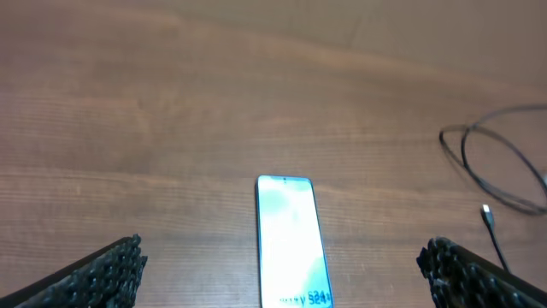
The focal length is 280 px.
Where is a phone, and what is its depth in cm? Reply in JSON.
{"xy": [295, 281], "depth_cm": 29.4}
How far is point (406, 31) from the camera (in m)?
0.62
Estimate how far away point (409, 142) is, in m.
0.49
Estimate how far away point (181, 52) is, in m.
0.48
